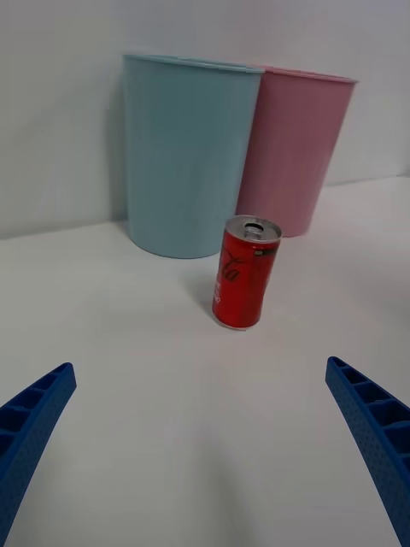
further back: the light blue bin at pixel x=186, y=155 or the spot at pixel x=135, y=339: the light blue bin at pixel x=186, y=155
